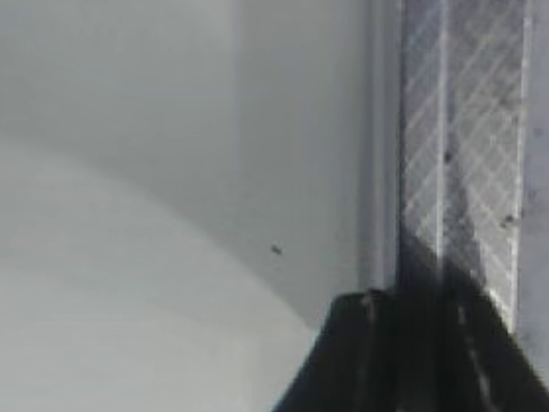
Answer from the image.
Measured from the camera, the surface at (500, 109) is 0.113 meters away.
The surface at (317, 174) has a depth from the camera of 0.121 meters.
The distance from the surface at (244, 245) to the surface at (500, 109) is 0.036 meters.
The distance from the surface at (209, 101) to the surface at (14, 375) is 0.042 meters.
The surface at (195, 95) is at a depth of 0.115 meters.
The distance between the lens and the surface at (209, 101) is 0.116 meters.
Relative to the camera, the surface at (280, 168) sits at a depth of 0.120 meters.
